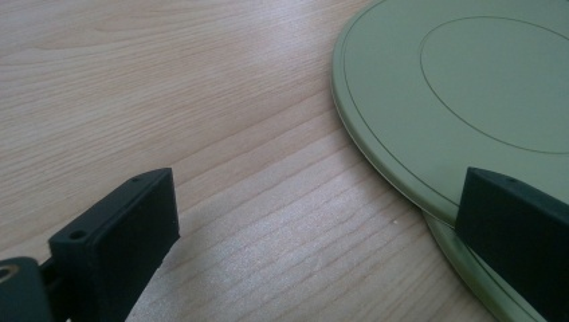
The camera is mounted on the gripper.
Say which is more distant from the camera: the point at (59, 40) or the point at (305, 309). point at (59, 40)
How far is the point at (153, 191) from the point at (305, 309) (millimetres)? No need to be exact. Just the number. 61
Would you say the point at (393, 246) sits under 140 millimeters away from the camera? Yes.
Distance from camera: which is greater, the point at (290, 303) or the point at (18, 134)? point at (18, 134)
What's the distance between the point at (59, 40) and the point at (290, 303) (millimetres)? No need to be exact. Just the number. 175
